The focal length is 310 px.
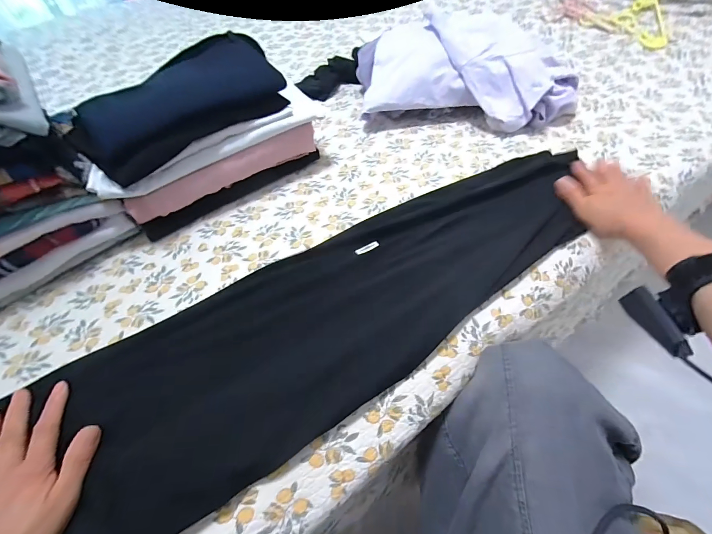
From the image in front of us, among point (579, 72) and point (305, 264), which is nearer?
point (305, 264)

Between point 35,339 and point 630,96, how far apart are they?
1007 mm

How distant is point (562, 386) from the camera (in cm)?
28.2

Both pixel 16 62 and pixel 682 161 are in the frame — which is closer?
pixel 16 62

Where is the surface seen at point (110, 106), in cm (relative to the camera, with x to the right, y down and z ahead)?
(-32.5, -21.3, 41.7)

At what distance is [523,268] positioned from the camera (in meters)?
0.396

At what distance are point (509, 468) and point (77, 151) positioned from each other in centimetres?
62.4

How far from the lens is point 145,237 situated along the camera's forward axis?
464 millimetres

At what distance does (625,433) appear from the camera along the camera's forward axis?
0.893 feet

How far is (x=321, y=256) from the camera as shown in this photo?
41.0 cm

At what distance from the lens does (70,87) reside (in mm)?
798

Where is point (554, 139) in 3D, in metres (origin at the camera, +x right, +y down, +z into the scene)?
(0.345, -0.221, 0.547)

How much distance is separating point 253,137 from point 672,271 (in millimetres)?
522

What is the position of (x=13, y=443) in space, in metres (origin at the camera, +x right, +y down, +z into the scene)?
(-0.313, 0.162, 0.288)

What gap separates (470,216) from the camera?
1.486ft

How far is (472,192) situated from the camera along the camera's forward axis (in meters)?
0.480

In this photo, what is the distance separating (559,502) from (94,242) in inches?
24.22

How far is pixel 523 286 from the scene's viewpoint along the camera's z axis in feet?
1.273

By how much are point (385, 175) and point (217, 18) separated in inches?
36.59

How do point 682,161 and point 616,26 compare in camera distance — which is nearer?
point 682,161

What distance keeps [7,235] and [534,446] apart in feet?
1.951

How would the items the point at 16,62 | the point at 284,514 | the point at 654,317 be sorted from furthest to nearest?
the point at 16,62
the point at 654,317
the point at 284,514

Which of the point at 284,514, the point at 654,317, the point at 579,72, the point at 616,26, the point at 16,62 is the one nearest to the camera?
the point at 284,514
